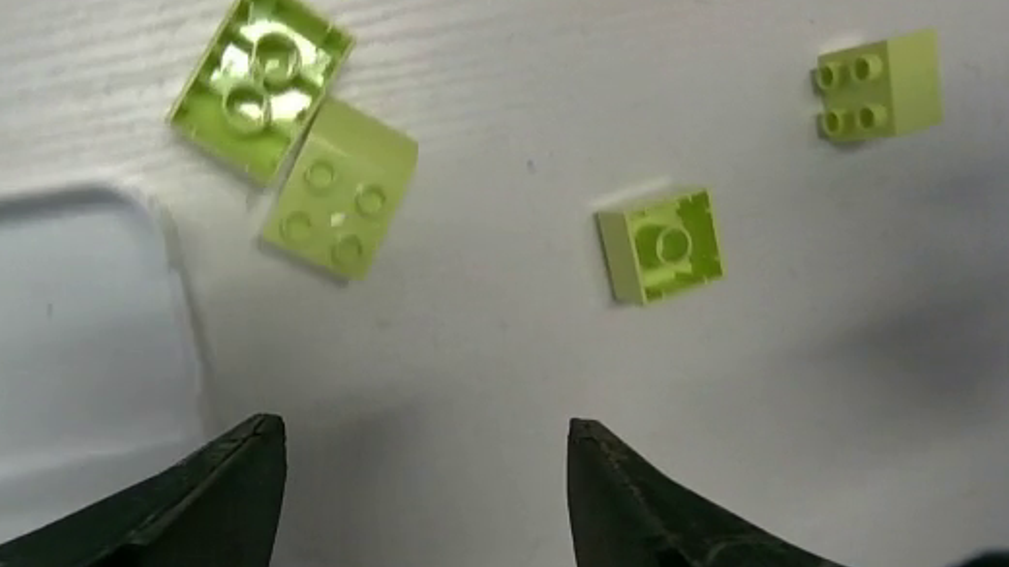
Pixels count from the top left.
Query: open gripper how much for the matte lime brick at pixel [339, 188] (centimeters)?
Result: 3.2 centimeters
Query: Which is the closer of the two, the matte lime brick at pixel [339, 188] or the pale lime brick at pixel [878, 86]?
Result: the matte lime brick
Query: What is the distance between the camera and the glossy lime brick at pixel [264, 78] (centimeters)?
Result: 20.3 centimeters
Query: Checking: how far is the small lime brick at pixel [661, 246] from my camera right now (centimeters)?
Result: 24.8 centimeters
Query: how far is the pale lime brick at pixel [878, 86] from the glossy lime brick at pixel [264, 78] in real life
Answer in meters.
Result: 0.199 meters
